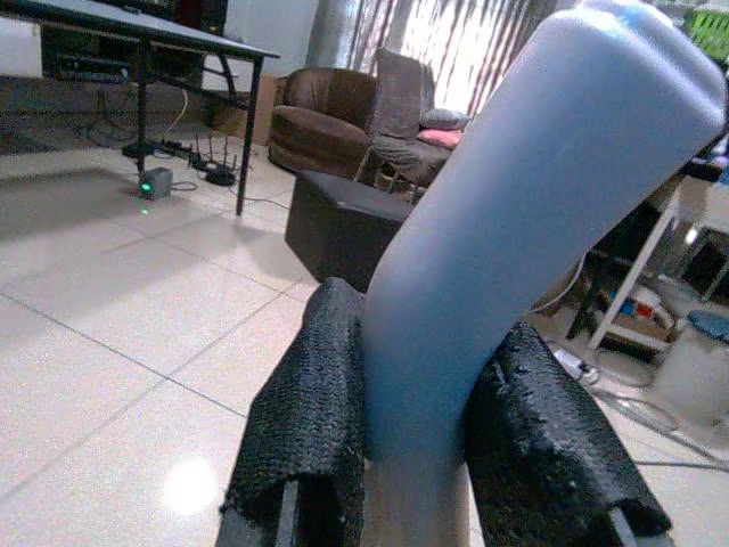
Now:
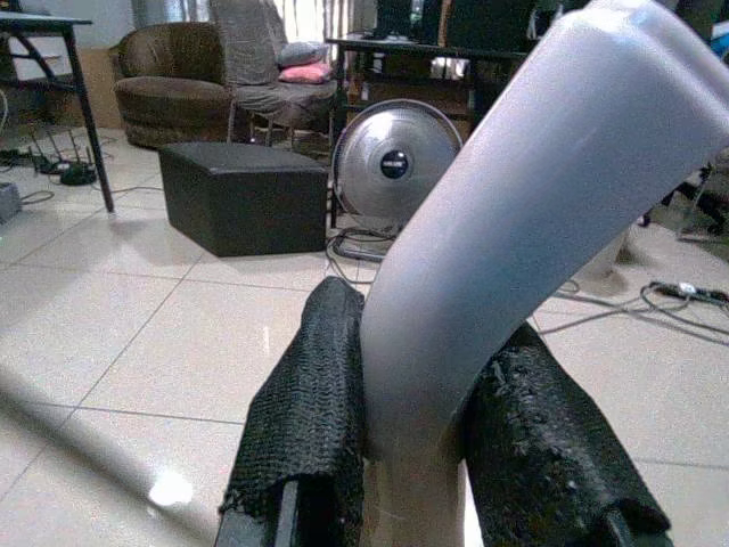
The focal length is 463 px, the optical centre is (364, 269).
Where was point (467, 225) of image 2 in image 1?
moved
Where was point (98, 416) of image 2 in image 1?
[181, 392]
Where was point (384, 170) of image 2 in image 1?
hidden
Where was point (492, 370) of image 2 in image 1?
on the gripper
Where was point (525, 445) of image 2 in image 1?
on the gripper
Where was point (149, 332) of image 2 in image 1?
[242, 331]
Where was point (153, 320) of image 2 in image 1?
[247, 321]
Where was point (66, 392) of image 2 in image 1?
[161, 361]
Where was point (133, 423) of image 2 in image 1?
[207, 409]
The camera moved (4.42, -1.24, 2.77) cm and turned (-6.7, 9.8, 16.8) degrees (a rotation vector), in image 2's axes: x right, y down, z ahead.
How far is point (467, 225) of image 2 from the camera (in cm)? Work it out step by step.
Match in image 1: it moved, so can't triangulate
Estimated depth ≈ 6.1 cm
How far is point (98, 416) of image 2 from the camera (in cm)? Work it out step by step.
Match in image 1: (181, 392)
Lens distortion: small
With the camera's turn undone = (181, 392) rotated by (6.7, -9.8, -16.8) degrees = (130, 405)
Shift in x = 130 - 98 = 32 px
Pixels from centre = 130 - 364 = -234 px
Depth = (focal length · move right - pixels from centre · move ahead) / shift = (463 · 4.42 - (-234) · 2.77) / 32 = (2046.46 - (-648.18)) / 32 = 2694.64 / 32 = 84.2 cm
